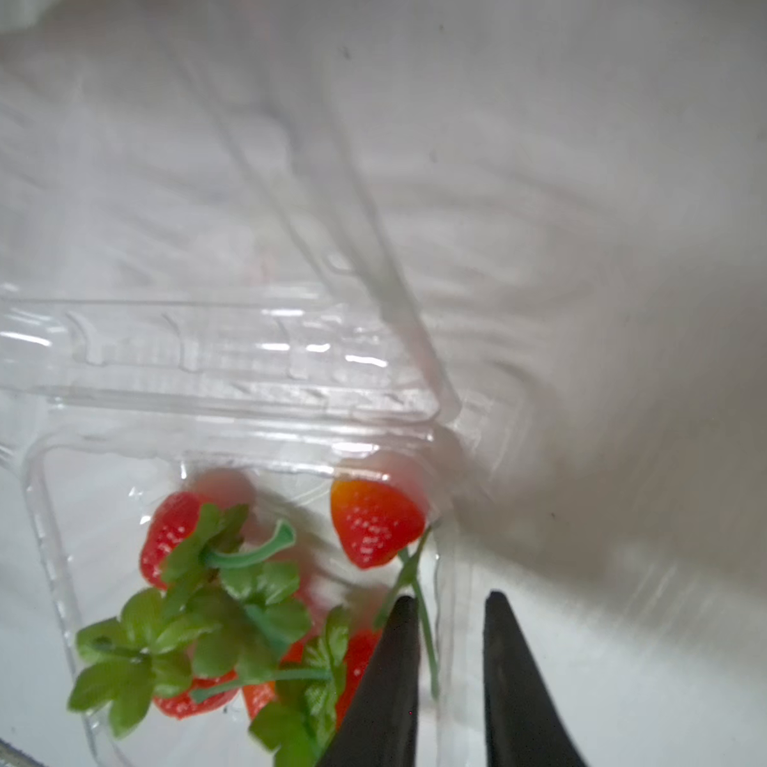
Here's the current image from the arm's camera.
How far from the tips of my gripper is the berries located at <374, 521>? I need it in m.
0.03 metres
left or right for the open box located at <38, 519>
Left
Approach-axis distance from fingertips to the open box located at <38, 519>, please. I need it in m.
0.04 metres
